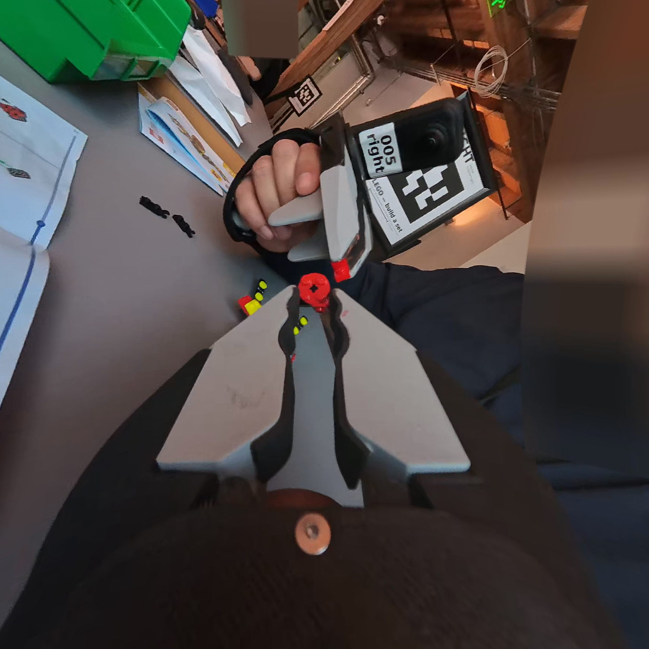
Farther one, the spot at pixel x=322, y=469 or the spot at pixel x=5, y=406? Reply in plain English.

I'd go with the spot at pixel x=322, y=469.

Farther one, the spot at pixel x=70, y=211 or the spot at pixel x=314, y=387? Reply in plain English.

I'd go with the spot at pixel x=314, y=387.

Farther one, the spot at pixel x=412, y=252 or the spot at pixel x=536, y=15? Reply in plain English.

I'd go with the spot at pixel x=412, y=252.

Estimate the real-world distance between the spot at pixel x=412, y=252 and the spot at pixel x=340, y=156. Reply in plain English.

Roughly 4944 millimetres.

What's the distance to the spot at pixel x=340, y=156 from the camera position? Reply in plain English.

Close to 183 millimetres.

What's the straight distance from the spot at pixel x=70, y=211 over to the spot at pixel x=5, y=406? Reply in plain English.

It comes to 121 millimetres.

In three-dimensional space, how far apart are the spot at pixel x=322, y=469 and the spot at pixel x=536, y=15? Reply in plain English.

Looks like 4712 millimetres.

